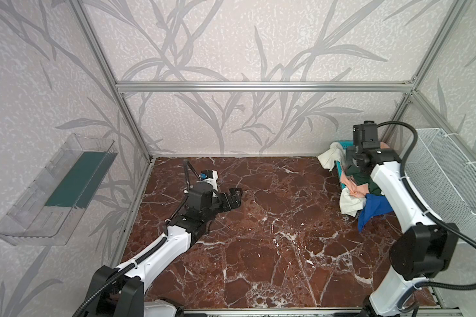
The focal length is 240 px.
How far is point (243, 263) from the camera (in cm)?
88.7
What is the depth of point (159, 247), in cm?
52.1
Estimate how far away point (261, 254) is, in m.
0.909
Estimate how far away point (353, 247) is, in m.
0.929
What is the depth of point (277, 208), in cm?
104.8
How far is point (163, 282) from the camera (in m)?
0.843
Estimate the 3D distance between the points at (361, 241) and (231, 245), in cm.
51.7
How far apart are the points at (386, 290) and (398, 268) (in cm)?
12.2
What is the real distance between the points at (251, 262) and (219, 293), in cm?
15.3
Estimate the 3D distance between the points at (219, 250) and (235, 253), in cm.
6.5
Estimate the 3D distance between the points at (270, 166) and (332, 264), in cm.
53.6
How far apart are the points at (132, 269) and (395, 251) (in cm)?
54.2
